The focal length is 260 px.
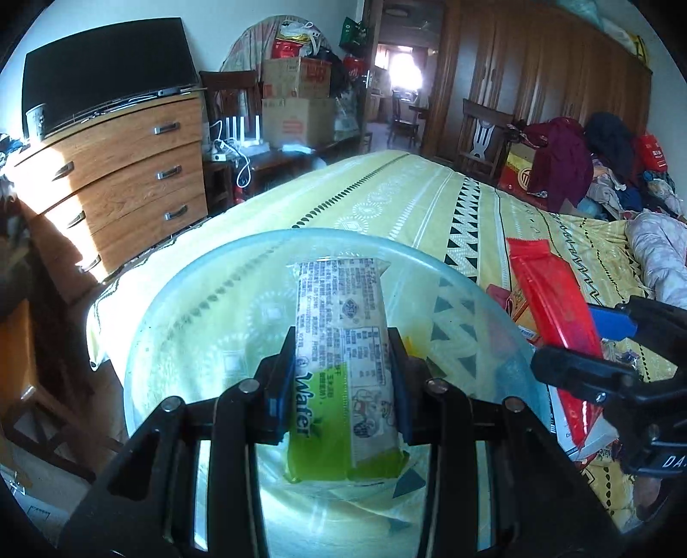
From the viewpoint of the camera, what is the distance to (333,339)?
9.3 cm

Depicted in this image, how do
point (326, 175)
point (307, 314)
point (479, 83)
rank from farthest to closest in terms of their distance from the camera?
1. point (479, 83)
2. point (326, 175)
3. point (307, 314)

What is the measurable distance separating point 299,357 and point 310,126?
1559 mm

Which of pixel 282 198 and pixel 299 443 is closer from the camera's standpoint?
pixel 299 443

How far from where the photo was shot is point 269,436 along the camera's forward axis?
2.45 inches

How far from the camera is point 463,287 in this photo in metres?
0.279

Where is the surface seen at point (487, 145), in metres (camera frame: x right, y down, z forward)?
(1.104, -0.954, 1.561)

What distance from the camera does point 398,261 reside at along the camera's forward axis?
321 mm

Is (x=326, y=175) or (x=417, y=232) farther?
(x=326, y=175)

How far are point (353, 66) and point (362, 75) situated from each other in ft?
0.963

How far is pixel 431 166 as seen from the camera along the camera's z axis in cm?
109.8

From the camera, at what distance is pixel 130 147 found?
0.595m

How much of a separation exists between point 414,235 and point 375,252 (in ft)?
0.951

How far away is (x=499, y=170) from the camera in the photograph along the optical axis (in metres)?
1.478

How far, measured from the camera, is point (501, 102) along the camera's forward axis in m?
1.377

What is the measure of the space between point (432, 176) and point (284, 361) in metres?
1.056

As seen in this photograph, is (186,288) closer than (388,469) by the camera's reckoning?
No

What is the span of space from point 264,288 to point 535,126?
6.233 feet

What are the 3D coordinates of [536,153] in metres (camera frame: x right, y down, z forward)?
(1.233, -0.747, 1.162)

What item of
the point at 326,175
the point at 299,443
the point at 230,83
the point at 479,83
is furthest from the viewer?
the point at 479,83

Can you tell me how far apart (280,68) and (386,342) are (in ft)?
5.506

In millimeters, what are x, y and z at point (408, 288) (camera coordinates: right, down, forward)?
(91, 19, 333)

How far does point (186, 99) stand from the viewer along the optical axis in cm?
68.9
